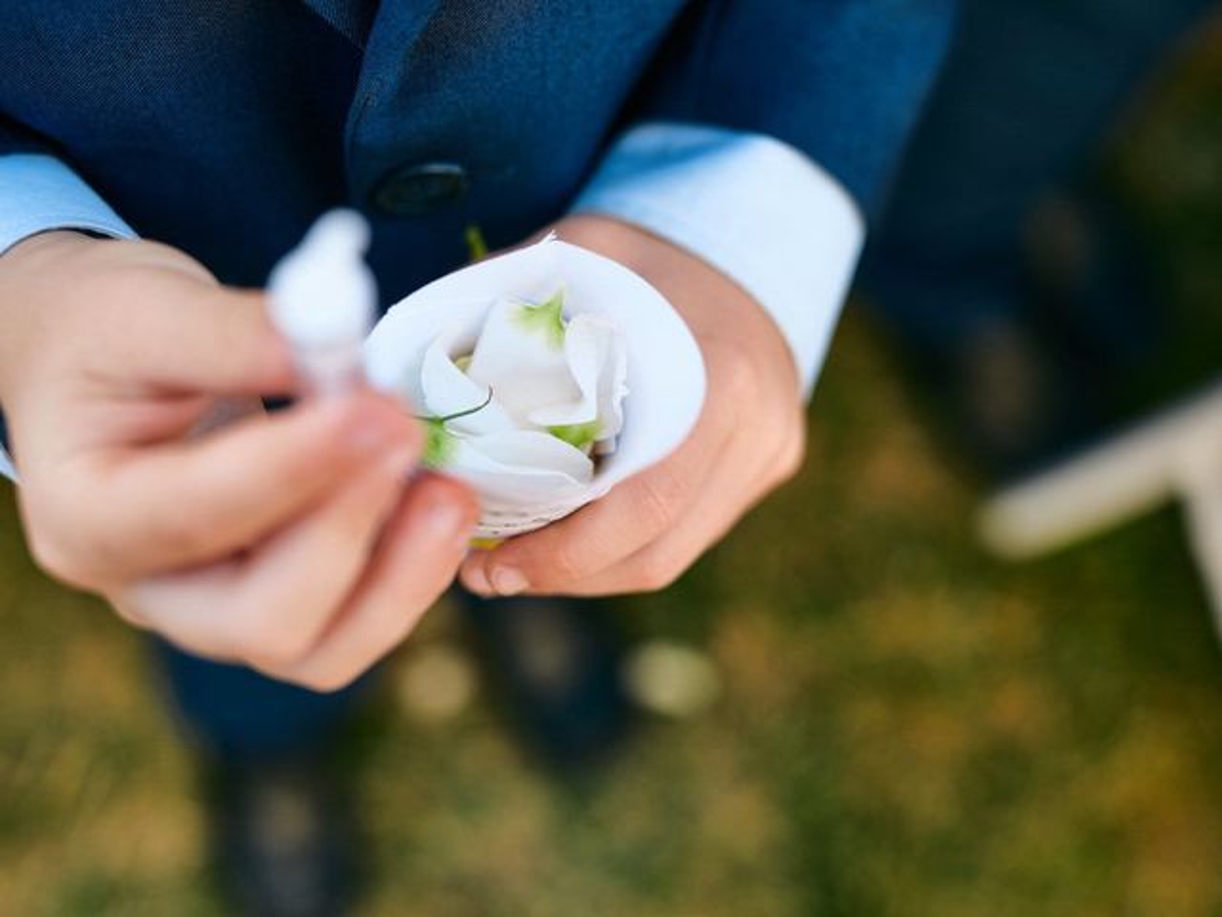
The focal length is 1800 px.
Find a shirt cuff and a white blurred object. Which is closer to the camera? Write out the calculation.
Shirt cuff: pixel (741, 218), depth ≈ 49.3 cm
White blurred object: pixel (327, 302), depth ≈ 30.7 cm
Comparison: 30.7 < 49.3
Closer: white blurred object
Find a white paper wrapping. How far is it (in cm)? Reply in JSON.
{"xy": [587, 346], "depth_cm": 39.6}
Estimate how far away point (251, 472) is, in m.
0.332
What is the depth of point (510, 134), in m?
0.469
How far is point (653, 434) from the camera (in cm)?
39.6
